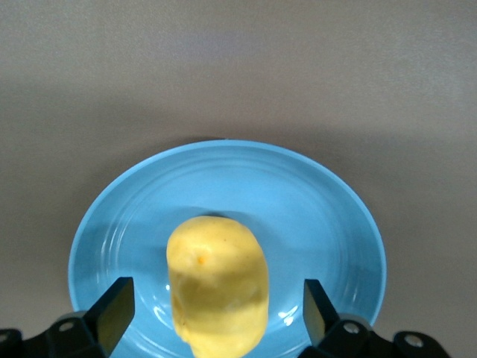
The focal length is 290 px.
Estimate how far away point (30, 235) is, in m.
0.187
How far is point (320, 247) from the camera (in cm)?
19.0
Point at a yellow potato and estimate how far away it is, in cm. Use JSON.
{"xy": [217, 287], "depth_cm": 15.2}
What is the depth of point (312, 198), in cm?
17.8
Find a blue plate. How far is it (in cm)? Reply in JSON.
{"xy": [313, 202], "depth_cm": 18.0}
